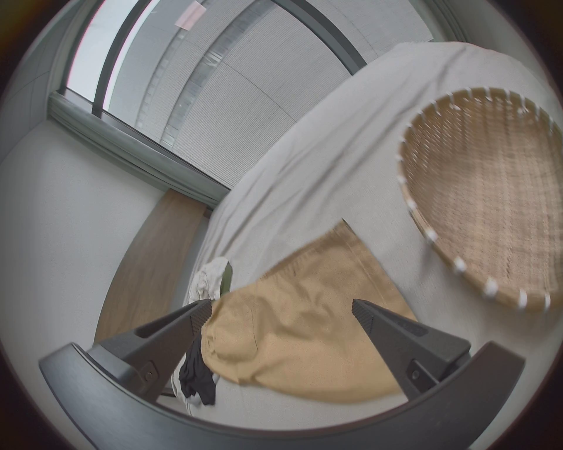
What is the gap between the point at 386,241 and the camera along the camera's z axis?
0.18 metres

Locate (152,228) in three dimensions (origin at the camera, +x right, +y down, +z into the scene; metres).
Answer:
(-0.935, 0.023, 0.909)

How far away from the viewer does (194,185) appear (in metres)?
1.14

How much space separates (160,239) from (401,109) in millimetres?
1382

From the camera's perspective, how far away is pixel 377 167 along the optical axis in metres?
0.25

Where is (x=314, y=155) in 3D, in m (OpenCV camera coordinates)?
(0.104, -0.217, 0.445)

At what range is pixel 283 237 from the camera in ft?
1.22

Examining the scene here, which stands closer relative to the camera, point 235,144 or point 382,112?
point 382,112

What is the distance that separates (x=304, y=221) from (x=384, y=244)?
0.18 m

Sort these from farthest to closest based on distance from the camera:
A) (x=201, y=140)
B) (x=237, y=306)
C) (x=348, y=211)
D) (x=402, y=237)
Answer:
(x=201, y=140), (x=237, y=306), (x=348, y=211), (x=402, y=237)

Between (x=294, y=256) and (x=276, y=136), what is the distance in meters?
1.00

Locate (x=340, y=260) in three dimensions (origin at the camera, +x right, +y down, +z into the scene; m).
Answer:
(0.093, 0.055, 0.223)

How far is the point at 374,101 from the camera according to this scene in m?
0.34

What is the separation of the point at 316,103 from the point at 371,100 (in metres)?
0.65

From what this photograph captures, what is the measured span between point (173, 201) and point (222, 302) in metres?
1.15

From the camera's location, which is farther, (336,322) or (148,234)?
(148,234)

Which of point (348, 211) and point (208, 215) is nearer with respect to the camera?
point (348, 211)

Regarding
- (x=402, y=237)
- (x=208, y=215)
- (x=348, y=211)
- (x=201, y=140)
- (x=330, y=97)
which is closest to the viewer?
(x=402, y=237)

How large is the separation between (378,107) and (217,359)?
2.588 ft

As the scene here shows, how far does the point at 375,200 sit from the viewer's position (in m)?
0.22

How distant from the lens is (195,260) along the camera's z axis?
3.395ft

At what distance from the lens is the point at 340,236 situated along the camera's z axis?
0.24 m

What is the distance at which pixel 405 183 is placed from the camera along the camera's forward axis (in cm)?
11.9
